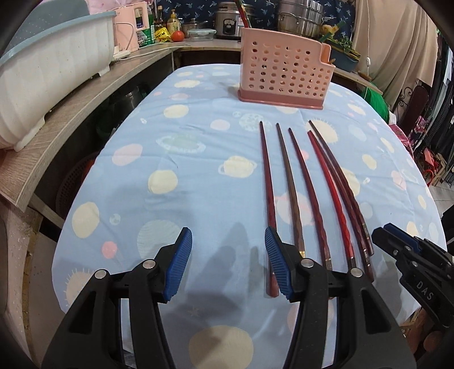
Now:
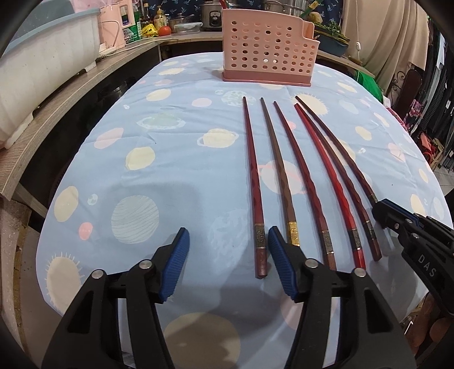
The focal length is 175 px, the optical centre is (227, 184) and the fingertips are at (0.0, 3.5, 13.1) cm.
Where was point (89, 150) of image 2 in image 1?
[107, 165]
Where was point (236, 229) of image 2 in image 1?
[254, 257]
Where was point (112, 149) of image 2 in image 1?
[132, 168]
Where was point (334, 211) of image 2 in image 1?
[337, 241]
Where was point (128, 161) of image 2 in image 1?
[151, 184]
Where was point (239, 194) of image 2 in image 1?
[257, 225]
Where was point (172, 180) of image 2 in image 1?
[195, 208]
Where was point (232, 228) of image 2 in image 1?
[251, 255]
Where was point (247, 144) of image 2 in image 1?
[265, 175]
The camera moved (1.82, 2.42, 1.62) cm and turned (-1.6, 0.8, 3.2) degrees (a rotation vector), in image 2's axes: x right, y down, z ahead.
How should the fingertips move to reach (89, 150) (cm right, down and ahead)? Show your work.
Same point in image 1: (107, 165)
Lens distortion: too large to triangulate
Depth ≈ 18.1 cm
Right of the camera ≈ -18.9 cm
Down from the camera ≈ -4.6 cm
From the fingertips = (right, down, depth) − fingertips = (-18.9, -4.6, 18.1) − (0.0, 3.5, 13.1) = (-18.9, -8.1, 5.0) cm
Between the fingers? no
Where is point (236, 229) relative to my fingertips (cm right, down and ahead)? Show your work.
Same point in image 1: (254, 257)
Lens distortion: too large to triangulate
Depth ≈ 12.8 cm
Right of the camera = (x − centre x) × depth / focal length = (236 − 227) × 12.8 / 175 = 0.7 cm
Down from the camera = (y − centre y) × depth / focal length = (229 − 184) × 12.8 / 175 = 3.3 cm
From the fingertips = (right, down, depth) − fingertips = (0.7, 3.3, 12.8) − (0.0, 3.5, 13.1) = (0.7, -0.2, -0.3) cm
Between the fingers? yes
